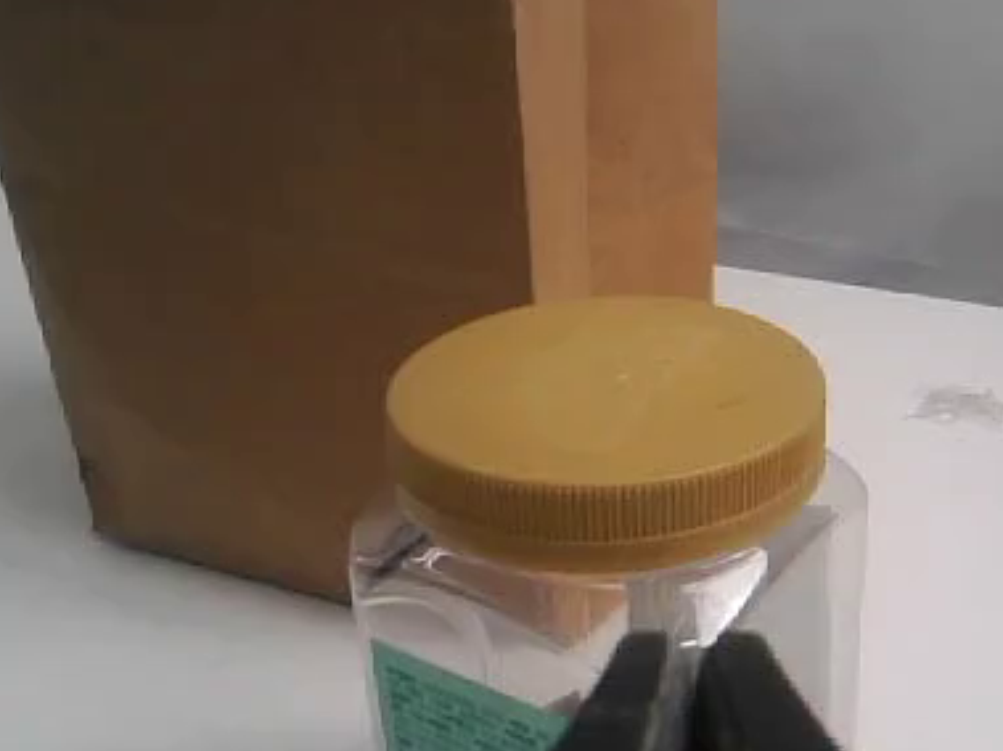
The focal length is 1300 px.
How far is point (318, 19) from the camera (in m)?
0.369
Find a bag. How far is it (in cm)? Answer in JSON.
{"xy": [281, 197], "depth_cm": 40.1}
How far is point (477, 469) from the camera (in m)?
0.240
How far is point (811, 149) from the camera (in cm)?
86.5
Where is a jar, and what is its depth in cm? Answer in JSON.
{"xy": [610, 514], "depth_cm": 23.6}
